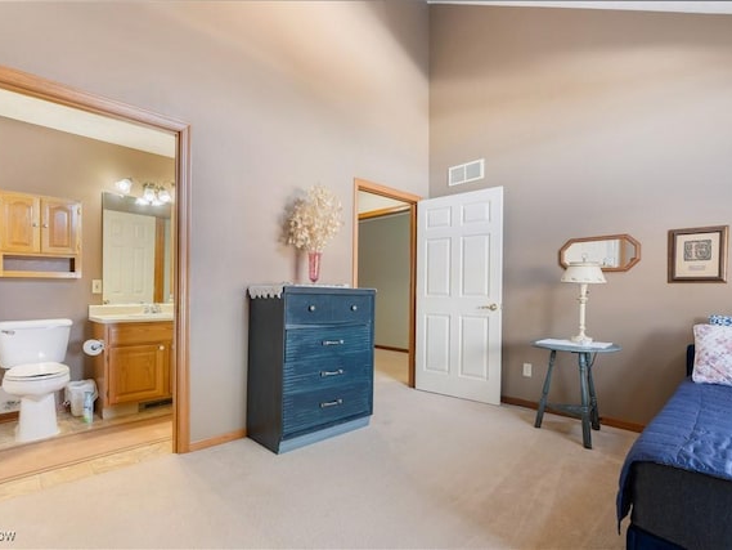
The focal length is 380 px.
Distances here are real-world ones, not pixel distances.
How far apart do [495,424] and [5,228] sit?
4.12m

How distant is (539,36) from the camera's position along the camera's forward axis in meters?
3.46

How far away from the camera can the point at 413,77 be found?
4.09m

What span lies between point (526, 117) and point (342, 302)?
247cm

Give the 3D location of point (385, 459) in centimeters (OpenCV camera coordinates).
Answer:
(11, 111, 231)

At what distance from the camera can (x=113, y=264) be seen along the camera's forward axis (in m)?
3.53

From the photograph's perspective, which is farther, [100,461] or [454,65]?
[454,65]

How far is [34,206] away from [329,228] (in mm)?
2469

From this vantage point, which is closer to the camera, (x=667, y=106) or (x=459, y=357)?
(x=667, y=106)

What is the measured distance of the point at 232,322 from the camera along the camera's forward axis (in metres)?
2.55

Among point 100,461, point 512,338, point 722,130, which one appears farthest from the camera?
point 512,338

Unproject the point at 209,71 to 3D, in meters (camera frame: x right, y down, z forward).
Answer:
(-1.02, -1.32, 2.45)

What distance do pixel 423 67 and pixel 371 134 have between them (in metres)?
1.29

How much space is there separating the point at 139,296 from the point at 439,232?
3.01 metres

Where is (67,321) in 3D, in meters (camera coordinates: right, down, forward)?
(-2.47, 0.38, 3.09)

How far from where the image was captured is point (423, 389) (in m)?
3.96

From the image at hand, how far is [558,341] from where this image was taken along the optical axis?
9.86 ft

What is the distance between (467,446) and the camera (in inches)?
100

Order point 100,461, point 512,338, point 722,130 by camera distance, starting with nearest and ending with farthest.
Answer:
point 100,461 → point 722,130 → point 512,338

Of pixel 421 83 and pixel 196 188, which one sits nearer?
pixel 196 188

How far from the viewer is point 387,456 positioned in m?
2.35

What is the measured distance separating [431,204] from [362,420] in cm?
224

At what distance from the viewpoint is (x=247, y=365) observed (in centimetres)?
263
